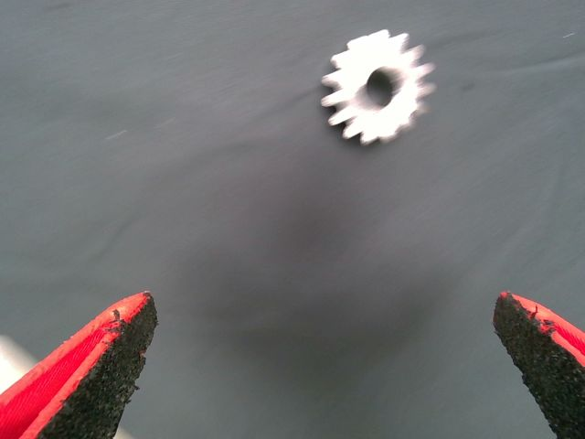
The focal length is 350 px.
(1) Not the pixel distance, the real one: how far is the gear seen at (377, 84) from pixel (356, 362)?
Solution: 15.0 cm
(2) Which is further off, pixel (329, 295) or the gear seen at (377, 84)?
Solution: pixel (329, 295)
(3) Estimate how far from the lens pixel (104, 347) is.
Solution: 7.2 cm
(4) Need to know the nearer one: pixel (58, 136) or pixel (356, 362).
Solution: pixel (58, 136)
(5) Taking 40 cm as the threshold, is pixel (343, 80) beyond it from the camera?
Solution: no
